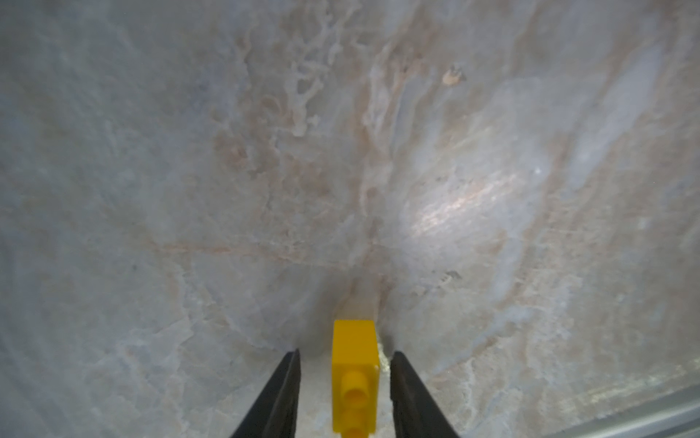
Input: How do the point at (x=588, y=127) and the point at (x=175, y=393) compare, which is closer to the camera?
a: the point at (x=588, y=127) b: the point at (x=175, y=393)
Output: a
Input: Work out how far the point at (x=138, y=69) is from the camera's viewpoint.
a: 3.4 cm b: 1.7 cm c: 0.8 cm d: 7.0 cm
Output: d
Input: How much more remote from the camera is the point at (x=594, y=383) than the point at (x=194, y=36)?
a: 7.9 cm b: 3.7 cm c: 0.8 cm d: 1.7 cm
Output: b
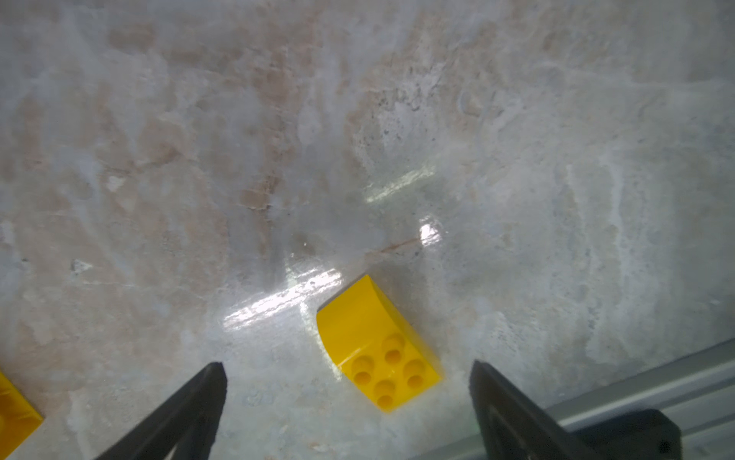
Input: How do the point at (x=292, y=197) and the point at (x=571, y=359) compare, which is closer to the camera?
a: the point at (x=292, y=197) b: the point at (x=571, y=359)
Output: a
Input: Work out how far the point at (x=185, y=197) is from the camera's viewpoint.
a: 10.7 cm b: 5.4 cm c: 2.7 cm
Output: a
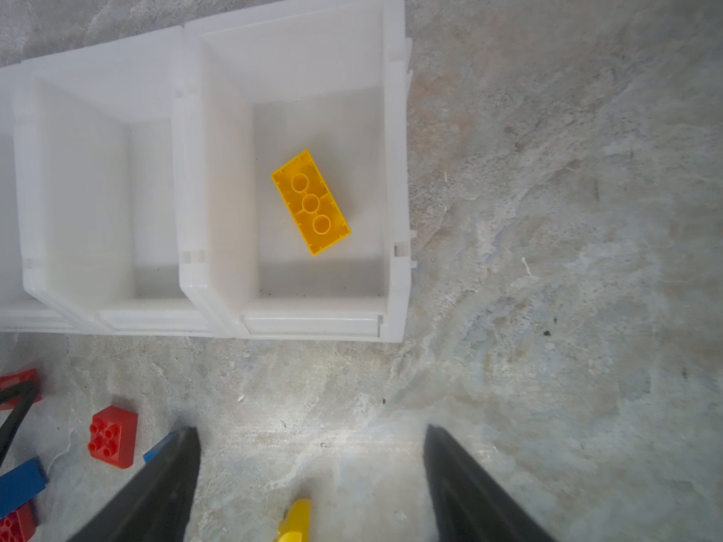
Input: How do the point at (x=105, y=45) and the point at (x=130, y=423) compare, which is closer to the camera?
a: the point at (x=105, y=45) b: the point at (x=130, y=423)
Output: a
Input: Work out how far the point at (x=225, y=422) is from the camera's viewpoint.
a: 11.9 cm b: 5.7 cm c: 24.9 cm d: 52.1 cm
Output: c
